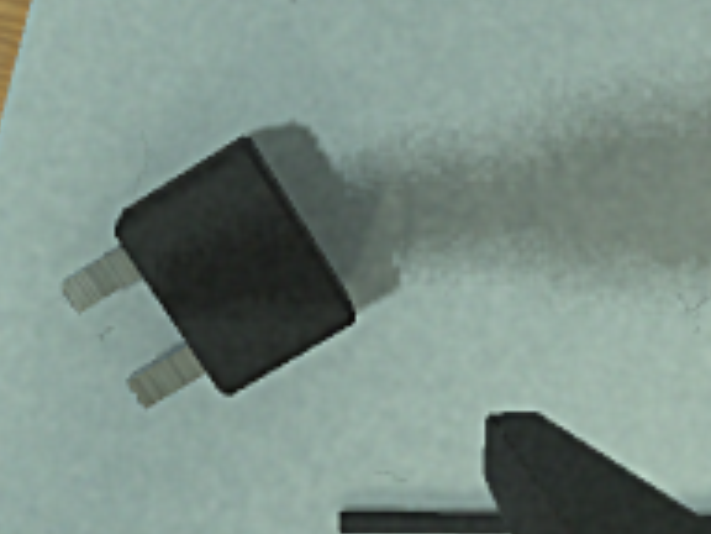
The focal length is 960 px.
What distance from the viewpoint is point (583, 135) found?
18.4cm

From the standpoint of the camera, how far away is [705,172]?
18.9 centimetres

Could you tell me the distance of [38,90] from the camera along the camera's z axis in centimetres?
16.9

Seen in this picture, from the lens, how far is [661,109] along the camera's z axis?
18.5cm
